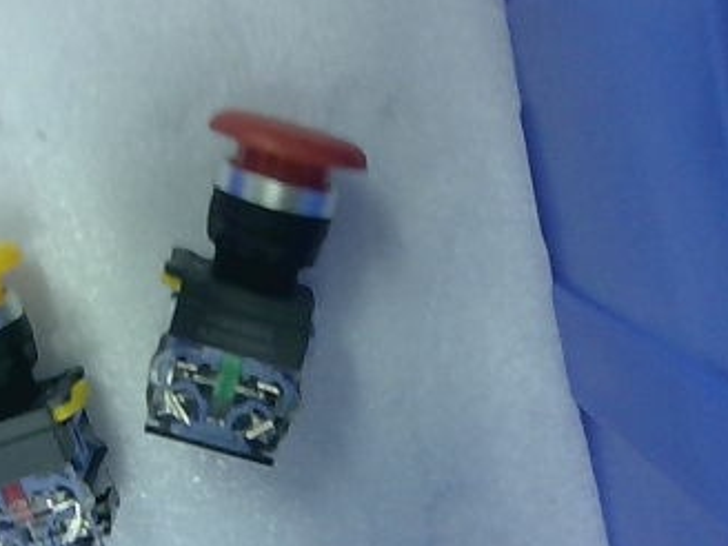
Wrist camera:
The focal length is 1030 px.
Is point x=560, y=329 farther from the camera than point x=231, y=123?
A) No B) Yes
B
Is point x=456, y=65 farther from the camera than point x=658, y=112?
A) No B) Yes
B
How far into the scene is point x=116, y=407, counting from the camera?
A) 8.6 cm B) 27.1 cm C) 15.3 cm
B
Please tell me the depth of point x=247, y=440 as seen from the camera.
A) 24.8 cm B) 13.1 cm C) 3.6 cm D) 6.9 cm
A
